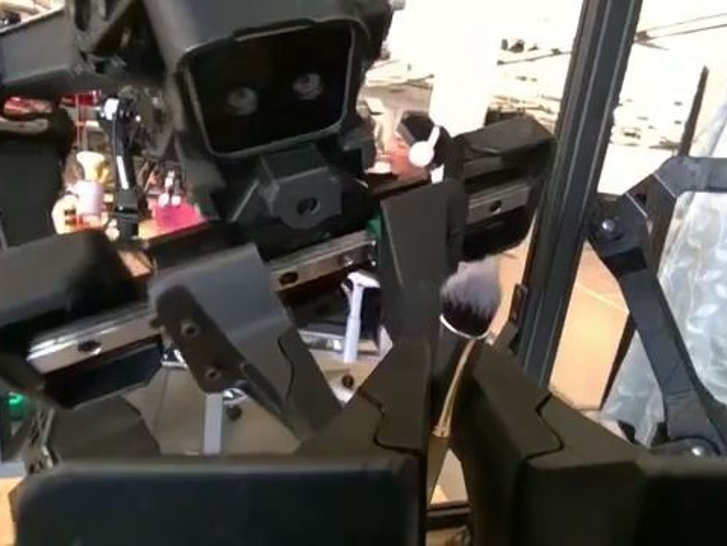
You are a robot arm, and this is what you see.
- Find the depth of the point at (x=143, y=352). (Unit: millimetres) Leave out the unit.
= 168
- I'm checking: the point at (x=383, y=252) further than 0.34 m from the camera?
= no
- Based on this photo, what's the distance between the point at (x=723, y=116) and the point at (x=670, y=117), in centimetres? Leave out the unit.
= 219.0
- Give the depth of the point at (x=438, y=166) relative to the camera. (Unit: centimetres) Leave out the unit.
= 17.3
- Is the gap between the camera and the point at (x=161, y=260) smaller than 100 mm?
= no
